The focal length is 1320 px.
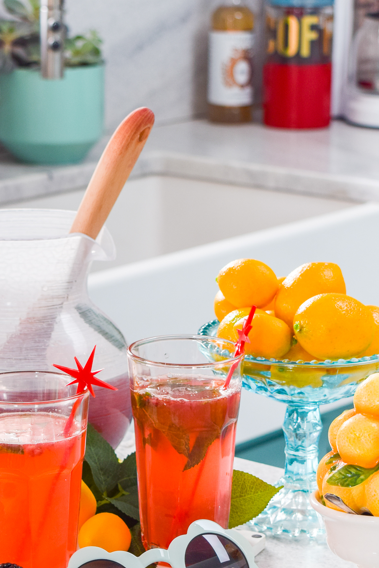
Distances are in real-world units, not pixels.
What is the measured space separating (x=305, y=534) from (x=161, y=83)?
1851mm

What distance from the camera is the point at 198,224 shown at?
2356mm

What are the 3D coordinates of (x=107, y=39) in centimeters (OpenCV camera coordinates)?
(-16, -47, 253)

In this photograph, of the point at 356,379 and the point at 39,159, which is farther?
the point at 39,159

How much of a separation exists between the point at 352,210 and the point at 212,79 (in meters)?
0.70

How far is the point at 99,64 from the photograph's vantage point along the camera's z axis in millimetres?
2200

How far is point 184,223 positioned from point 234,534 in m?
1.60

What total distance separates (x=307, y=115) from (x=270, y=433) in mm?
891

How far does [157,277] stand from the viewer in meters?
1.69

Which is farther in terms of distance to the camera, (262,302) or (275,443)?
(275,443)

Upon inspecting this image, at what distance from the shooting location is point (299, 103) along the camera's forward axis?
256 cm

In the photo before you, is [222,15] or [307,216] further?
[222,15]

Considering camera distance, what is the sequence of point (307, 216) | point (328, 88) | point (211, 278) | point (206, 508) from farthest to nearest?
point (328, 88) → point (307, 216) → point (211, 278) → point (206, 508)

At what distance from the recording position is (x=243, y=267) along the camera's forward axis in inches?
36.5

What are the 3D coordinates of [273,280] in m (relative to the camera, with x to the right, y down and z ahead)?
(0.06, 0.00, 0.93)

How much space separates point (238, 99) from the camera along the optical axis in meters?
2.63

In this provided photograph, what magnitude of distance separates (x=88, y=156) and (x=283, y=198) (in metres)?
0.37

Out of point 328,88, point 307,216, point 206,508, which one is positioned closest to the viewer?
point 206,508

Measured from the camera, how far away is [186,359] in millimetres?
849

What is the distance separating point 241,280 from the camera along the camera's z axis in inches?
36.4

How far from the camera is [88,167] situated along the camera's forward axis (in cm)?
225

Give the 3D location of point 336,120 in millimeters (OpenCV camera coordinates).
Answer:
(298, -333, 2696)

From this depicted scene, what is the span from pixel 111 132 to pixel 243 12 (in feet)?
1.17
